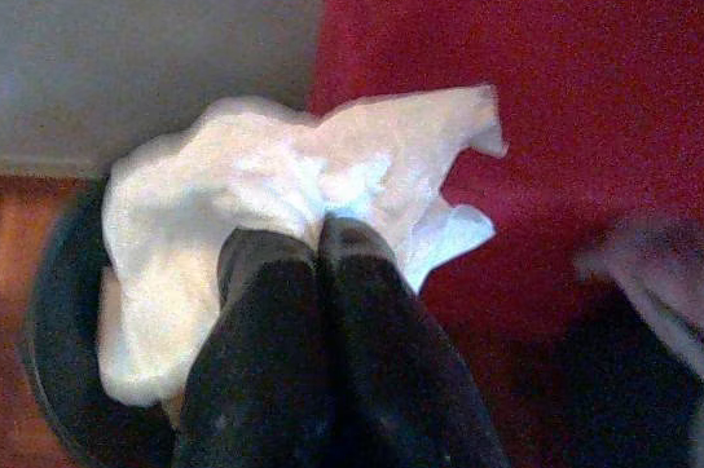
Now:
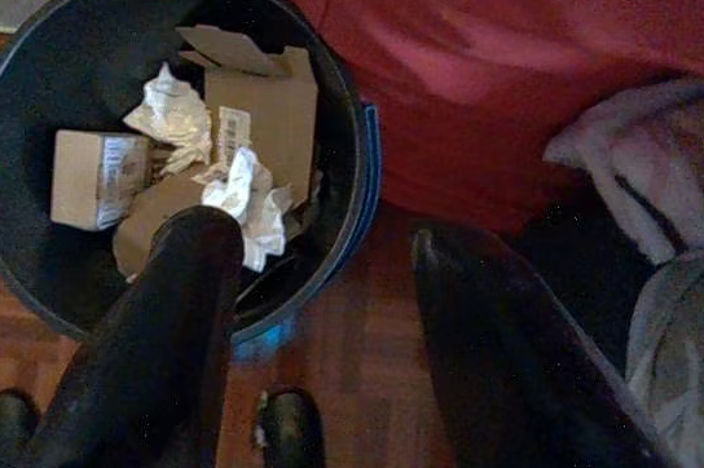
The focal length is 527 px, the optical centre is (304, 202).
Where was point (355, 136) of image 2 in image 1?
hidden
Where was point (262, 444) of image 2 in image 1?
out of view
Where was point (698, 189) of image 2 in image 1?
out of view
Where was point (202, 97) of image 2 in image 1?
hidden
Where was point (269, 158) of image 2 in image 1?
hidden
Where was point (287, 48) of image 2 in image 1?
hidden
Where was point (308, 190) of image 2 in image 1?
hidden
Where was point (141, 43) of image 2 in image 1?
hidden
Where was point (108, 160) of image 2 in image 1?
hidden
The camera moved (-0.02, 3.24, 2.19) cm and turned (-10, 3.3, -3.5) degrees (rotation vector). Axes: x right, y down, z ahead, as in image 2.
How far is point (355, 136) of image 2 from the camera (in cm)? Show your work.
Match in image 1: hidden, so can't triangulate
Depth ≈ 37.9 cm
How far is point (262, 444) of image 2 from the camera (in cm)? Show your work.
Match in image 1: out of view, so can't triangulate
Depth ≈ 61.2 cm
